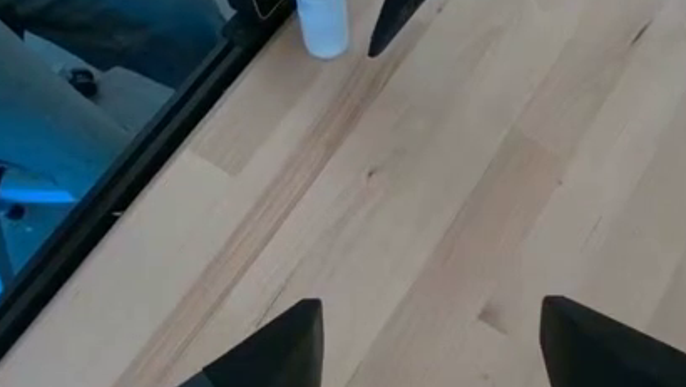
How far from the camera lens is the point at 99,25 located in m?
0.815

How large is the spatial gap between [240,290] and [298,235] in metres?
0.053

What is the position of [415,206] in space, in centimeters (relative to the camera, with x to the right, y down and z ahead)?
(5.0, 0.9, 36.9)

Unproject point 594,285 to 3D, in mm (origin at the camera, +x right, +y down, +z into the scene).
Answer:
(165, 60, 338)

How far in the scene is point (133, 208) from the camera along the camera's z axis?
389 millimetres

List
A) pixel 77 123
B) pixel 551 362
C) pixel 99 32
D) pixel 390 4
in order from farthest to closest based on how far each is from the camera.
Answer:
1. pixel 99 32
2. pixel 77 123
3. pixel 390 4
4. pixel 551 362

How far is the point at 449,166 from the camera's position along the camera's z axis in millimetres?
377

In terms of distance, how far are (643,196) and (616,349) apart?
32.7 cm

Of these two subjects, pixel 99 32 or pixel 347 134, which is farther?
pixel 99 32

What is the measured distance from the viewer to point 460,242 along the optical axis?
357 mm

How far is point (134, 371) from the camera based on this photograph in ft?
1.139

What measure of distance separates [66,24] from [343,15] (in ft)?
1.928

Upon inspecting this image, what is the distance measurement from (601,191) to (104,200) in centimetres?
34.7

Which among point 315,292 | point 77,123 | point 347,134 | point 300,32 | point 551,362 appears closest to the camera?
point 551,362

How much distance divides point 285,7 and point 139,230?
198mm

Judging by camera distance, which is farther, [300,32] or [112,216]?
[300,32]

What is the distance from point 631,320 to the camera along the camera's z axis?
0.328m

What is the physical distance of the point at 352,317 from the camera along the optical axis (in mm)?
345

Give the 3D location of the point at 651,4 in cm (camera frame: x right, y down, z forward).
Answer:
(24.4, -14.9, 41.4)

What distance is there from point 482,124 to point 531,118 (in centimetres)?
3.6

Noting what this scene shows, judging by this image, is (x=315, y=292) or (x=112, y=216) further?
(x=112, y=216)

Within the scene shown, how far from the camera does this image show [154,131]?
1.339ft

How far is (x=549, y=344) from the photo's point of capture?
4.15 inches
